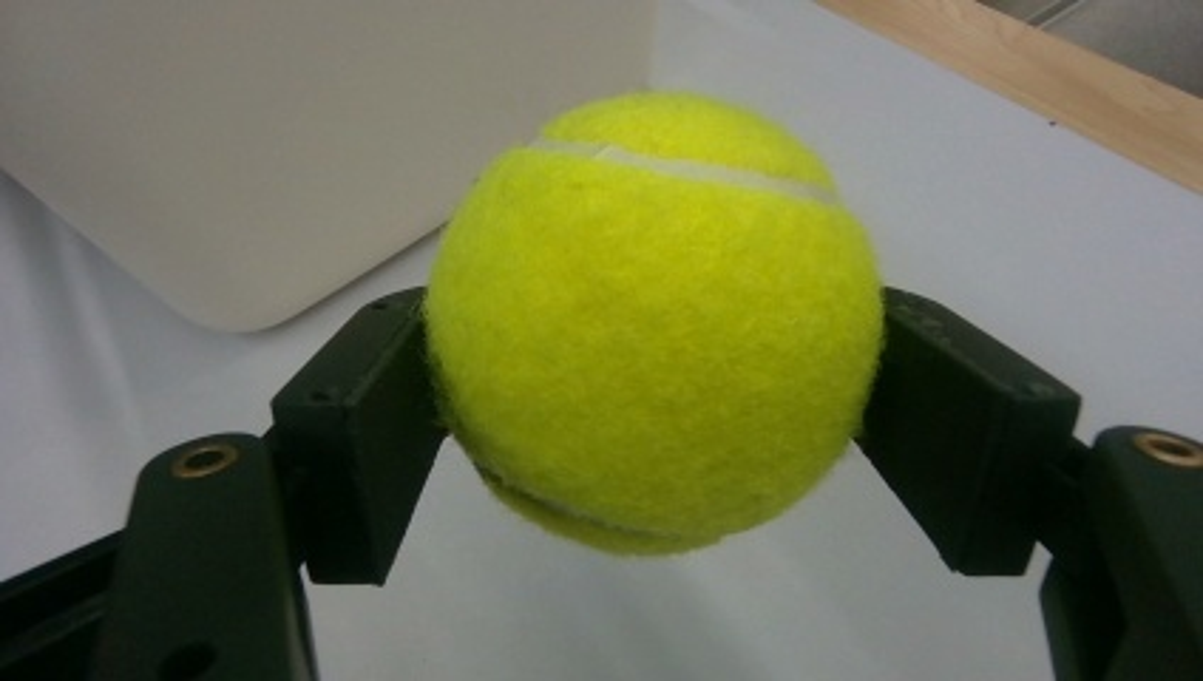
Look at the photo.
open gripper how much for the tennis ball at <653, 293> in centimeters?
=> 6.1
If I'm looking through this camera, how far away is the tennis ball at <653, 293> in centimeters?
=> 7.1
